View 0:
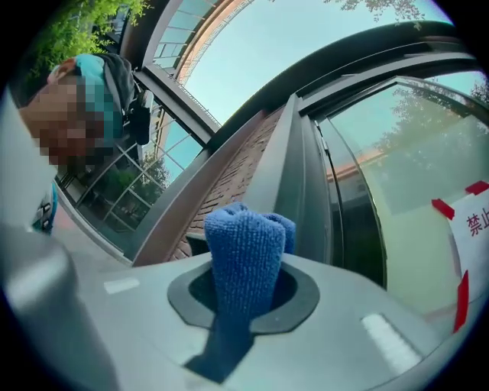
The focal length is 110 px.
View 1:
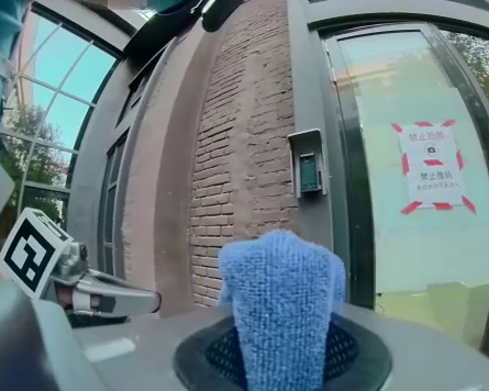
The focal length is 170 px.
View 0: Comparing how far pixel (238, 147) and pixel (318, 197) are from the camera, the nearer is pixel (318, 197).
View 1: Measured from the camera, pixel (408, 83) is 0.6m away.
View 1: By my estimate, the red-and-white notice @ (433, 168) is 0.4m from the camera.
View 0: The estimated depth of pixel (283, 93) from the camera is 2.4m.
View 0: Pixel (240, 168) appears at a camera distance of 1.0m.
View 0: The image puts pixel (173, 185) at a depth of 3.7m.
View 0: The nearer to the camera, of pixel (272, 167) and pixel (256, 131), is pixel (272, 167).
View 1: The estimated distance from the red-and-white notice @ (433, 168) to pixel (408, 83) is 0.5m.
